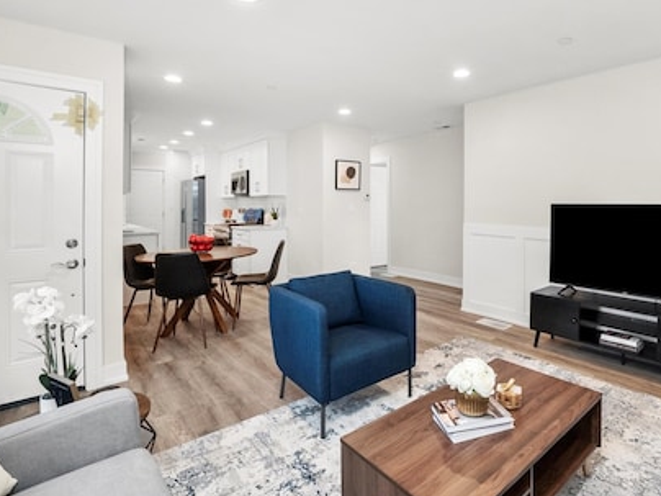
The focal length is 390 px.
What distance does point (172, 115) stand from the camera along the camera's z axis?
5614mm

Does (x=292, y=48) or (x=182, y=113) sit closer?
(x=292, y=48)

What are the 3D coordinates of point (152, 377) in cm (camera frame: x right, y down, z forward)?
(-127, 95, 331)

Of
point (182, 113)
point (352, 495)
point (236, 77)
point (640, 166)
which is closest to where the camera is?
point (352, 495)

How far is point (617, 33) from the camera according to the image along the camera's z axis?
2328 millimetres

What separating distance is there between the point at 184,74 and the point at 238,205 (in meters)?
4.58

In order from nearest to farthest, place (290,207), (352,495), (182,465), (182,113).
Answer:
(352,495), (182,465), (182,113), (290,207)

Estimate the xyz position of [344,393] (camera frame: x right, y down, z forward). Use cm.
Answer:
(11, 82, 231)

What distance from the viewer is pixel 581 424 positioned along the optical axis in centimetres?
182

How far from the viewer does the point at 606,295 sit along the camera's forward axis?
10.3 feet

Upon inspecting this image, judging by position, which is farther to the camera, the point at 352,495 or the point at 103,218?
the point at 103,218

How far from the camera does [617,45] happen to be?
250cm

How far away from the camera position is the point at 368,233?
6136mm

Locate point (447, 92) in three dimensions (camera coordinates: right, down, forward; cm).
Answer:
(128, -168, 391)

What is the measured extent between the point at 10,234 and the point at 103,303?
27.7 inches

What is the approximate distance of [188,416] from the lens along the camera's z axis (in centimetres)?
270

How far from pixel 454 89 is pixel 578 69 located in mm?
1189

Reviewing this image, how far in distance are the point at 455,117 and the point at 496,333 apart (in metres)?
2.92

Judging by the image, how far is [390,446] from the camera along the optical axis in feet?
5.00

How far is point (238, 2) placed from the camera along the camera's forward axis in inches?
93.7

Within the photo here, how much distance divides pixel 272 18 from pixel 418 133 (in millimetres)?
4164

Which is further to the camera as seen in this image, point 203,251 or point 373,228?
point 373,228

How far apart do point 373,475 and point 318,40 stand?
2.76 meters
